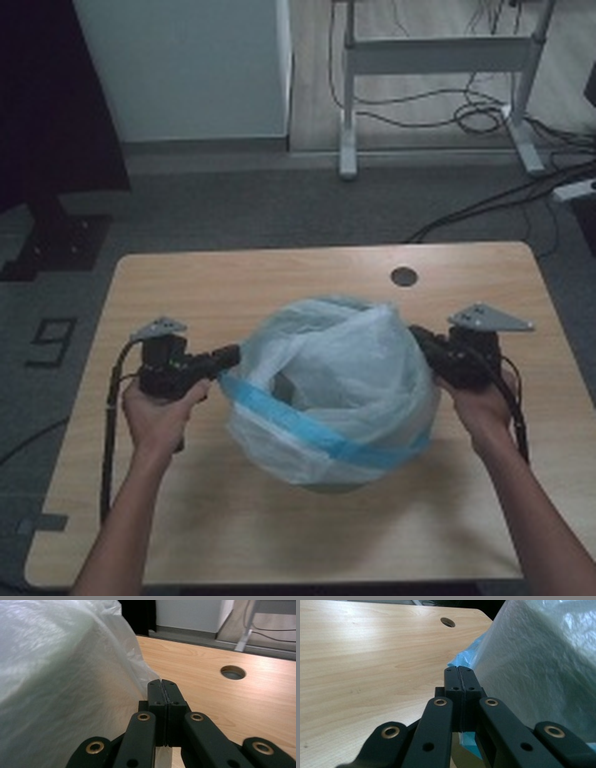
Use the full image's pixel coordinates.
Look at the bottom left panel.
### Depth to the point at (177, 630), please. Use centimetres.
about 175.6cm

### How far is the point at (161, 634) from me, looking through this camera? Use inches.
about 72.2in

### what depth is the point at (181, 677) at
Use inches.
about 13.0in

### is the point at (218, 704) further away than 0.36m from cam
no

